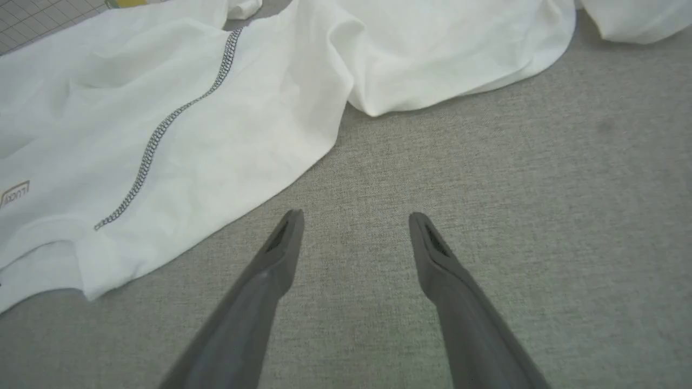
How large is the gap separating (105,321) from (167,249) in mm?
58

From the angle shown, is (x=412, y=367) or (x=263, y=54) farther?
(x=263, y=54)

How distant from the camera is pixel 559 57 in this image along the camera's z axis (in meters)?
0.140

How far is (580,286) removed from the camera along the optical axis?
0.109 metres

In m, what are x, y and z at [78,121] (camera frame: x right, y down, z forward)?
(-0.232, -0.063, 0.219)

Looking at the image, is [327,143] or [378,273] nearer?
[378,273]

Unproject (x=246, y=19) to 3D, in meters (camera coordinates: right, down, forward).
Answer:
(-0.087, -0.154, 0.229)

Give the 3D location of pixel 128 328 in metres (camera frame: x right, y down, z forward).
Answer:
(-0.124, 0.077, 0.146)

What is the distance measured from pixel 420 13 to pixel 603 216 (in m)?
0.149

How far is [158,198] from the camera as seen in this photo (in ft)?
0.516

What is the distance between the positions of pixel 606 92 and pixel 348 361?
7.21 inches

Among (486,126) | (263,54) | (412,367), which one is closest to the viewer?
(412,367)

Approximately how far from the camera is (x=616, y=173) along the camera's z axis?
0.117 m

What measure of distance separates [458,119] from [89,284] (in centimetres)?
22.6

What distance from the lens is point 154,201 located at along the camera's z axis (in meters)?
0.157

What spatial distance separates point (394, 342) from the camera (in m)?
0.115

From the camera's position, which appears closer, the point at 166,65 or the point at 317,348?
the point at 317,348

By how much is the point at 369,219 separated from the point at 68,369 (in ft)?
0.666

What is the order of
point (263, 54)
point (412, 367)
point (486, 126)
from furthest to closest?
point (263, 54) > point (486, 126) > point (412, 367)

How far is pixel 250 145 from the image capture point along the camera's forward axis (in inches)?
6.17

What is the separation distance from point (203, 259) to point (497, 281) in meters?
0.151

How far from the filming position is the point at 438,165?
0.135 m

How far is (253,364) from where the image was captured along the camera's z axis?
0.063m
